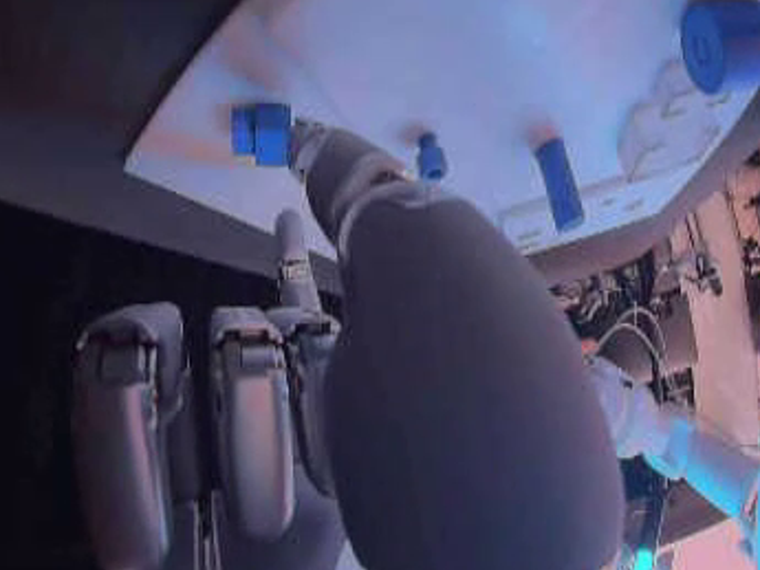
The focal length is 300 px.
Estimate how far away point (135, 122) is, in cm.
10.3
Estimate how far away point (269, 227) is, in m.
0.212
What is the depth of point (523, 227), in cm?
25.3
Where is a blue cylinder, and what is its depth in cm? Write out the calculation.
Location: (551, 157)
Endpoints: (547, 142), (572, 226)
Apparent size = √((572 - 547)² + (226 - 142)²) = 88 px
Real size ≈ 3.7 cm
Depth = focal length · real size / apparent size = 300 · 3.7 / 88 = 12.6 cm
